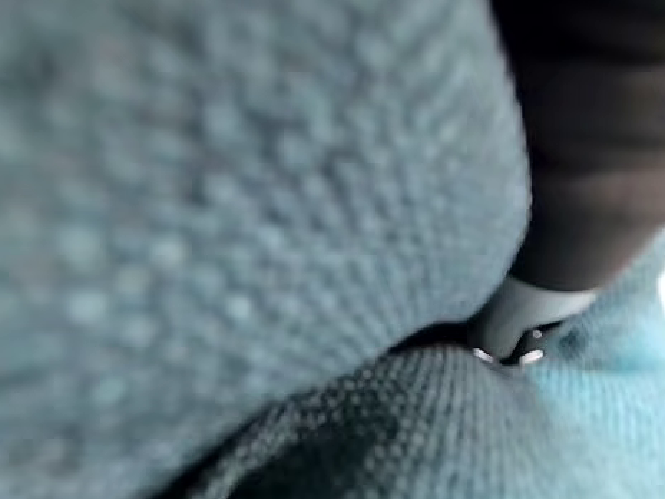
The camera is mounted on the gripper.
what is distance of the blue knit near column 205, row 177 to the camera
Round it.
The camera is 4 cm from the blue knit near column 205, row 177.
Identify whichever of point column 298, row 291 and point column 652, row 486 lies farther from the camera.
Point column 652, row 486, by depth.
Work out how far point column 324, row 442 is from the camera's viewpoint. Round it.
Roughly 6 cm from the viewpoint.
For point column 62, row 278 and point column 556, row 244, which is farther from the camera?
Looks like point column 556, row 244.
